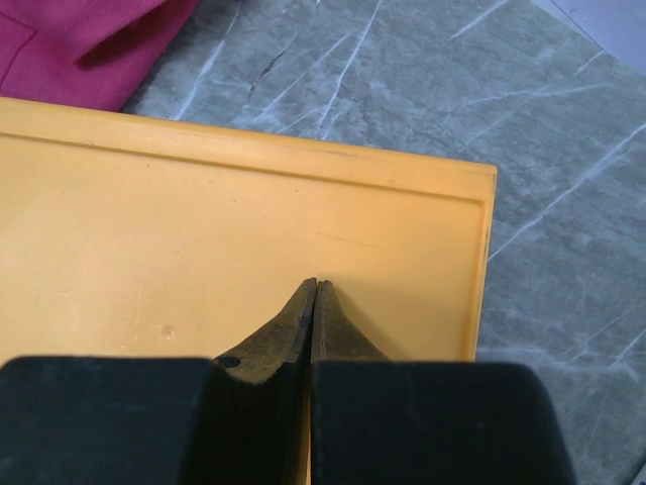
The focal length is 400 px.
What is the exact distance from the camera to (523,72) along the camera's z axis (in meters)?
0.305

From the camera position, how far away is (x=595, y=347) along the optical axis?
0.292 meters

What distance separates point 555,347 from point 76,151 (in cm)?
32.1

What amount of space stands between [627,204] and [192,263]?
1.038 feet

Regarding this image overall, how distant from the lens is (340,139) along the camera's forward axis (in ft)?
0.993

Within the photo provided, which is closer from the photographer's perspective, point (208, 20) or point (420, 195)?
point (420, 195)

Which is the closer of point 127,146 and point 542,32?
point 127,146

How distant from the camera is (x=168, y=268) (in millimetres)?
153

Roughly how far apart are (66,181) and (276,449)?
145 millimetres

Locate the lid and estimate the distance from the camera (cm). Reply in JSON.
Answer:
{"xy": [182, 222], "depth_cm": 15.4}

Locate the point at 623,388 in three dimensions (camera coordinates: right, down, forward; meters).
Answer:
(0.216, 0.109, 0.290)

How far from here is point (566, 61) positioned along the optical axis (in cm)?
30.6

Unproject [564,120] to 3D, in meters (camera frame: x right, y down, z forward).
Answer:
(0.180, -0.092, 0.303)

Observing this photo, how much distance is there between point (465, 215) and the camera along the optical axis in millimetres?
151

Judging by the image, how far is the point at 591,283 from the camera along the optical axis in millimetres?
295

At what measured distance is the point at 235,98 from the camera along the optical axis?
305mm

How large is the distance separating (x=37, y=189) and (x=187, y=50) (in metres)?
0.200
